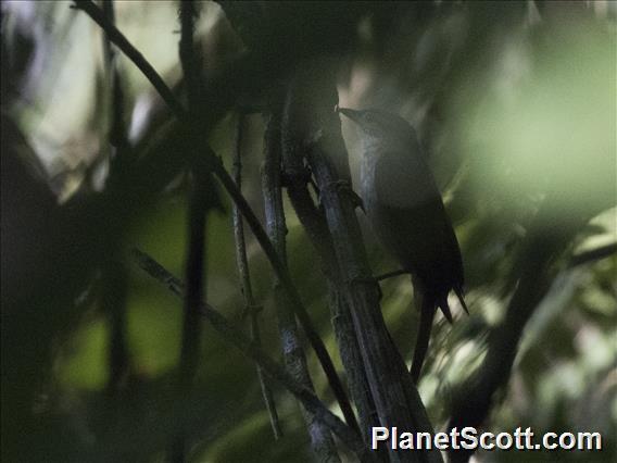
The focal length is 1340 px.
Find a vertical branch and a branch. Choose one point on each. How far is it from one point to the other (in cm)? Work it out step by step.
Vertical branch: at (281, 297), depth ≈ 68.3 cm
Branch: at (330, 274), depth ≈ 66.3 cm
Difference across the image ≈ 2.7 cm
Depth difference = 68.3 - 66.3 = 2.0 cm
Straight-line distance = √(difference across the image² + depth difference²) = √(2.7² + 2.0²) = 3.4 cm
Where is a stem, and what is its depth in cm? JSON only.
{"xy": [248, 280], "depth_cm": 70.9}
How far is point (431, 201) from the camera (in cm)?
84.2
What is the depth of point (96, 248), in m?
0.445
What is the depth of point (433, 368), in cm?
75.6
